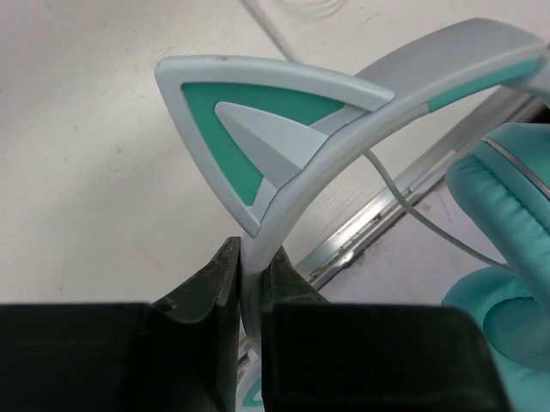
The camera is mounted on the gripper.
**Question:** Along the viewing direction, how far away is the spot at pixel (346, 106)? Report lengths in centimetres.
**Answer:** 7.8 cm

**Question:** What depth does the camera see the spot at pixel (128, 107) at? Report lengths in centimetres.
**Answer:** 32.9 cm

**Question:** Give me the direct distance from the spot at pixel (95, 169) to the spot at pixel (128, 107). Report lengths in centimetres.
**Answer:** 6.8 cm

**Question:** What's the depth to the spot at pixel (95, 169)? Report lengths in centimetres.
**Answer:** 32.4 cm

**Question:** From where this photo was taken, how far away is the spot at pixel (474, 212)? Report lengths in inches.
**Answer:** 4.4 in

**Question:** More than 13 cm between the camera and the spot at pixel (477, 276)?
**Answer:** yes

